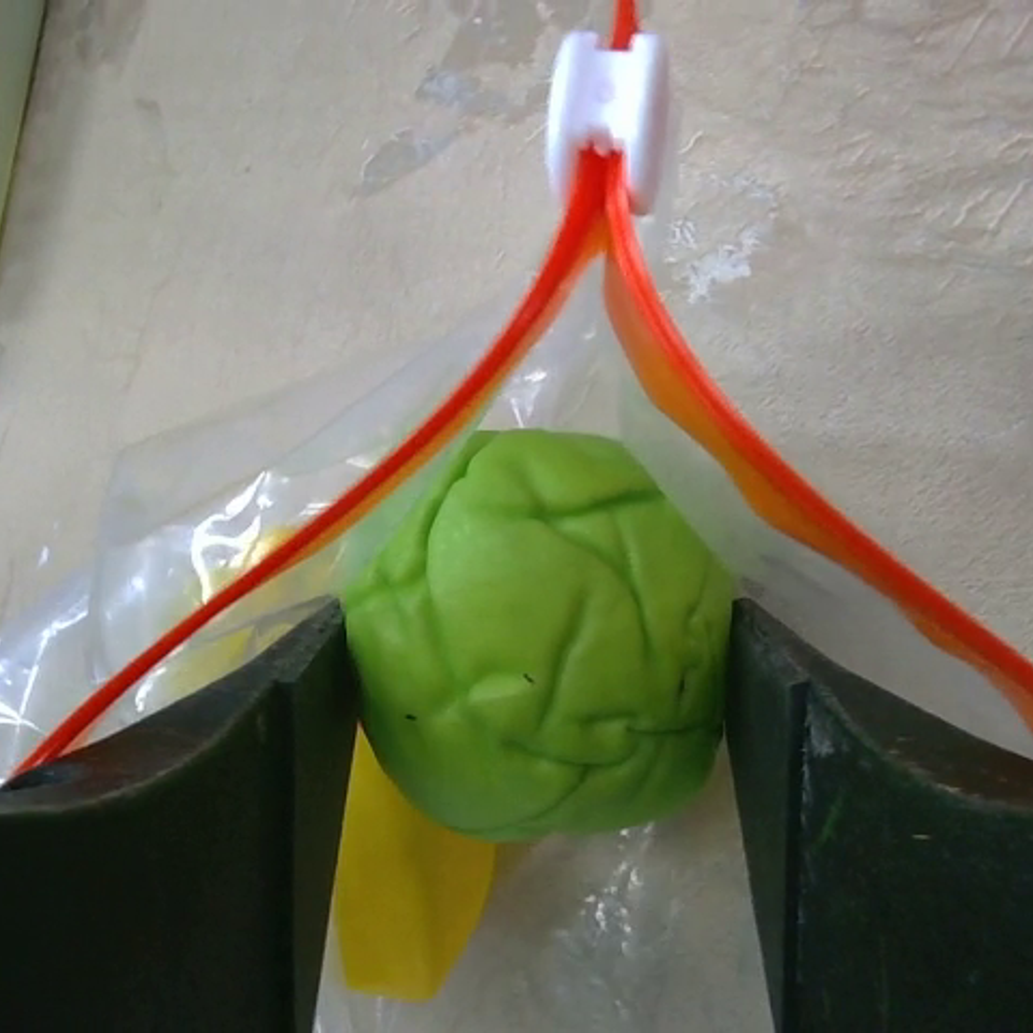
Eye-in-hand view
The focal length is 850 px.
- Find the true width of the green food at pixel [539, 623]. [mm] A rough figure will do. Spell it out.
- Fifty-eight millimetres.
- what depth is the green food at pixel [539, 623] at
[mm] A rough figure will do. Spell it out.
- One hundred seventeen millimetres.
